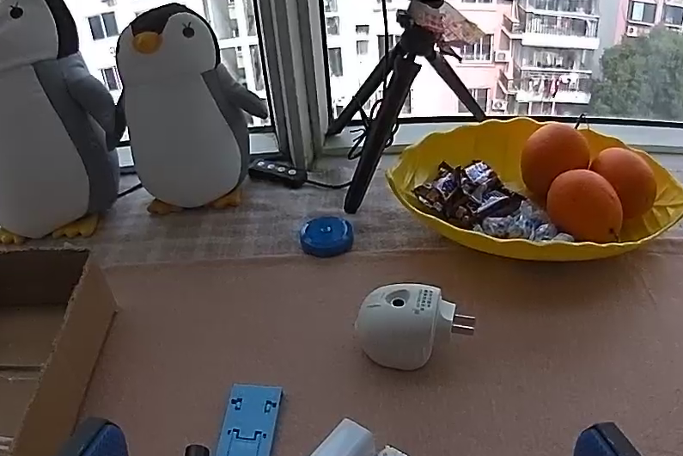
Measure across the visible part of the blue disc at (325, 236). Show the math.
True span ~ 5.0 cm
Endpoints: (299, 239), (354, 233)
Span in the image = sqrt((354 - 299)**2 + (239 - 233)**2) = 55 px
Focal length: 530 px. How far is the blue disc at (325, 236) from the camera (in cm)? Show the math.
Distance from the camera = focal length * true span / span in the image = 530 * 5.0 / 55 = 48.2 cm
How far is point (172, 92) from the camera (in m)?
0.464
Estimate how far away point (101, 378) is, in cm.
38.6
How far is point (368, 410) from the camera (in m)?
0.355
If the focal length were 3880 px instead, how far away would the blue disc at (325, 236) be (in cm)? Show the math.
Distance from the camera = focal length * true span / span in the image = 3880 * 5.0 / 55 = 352.7 cm
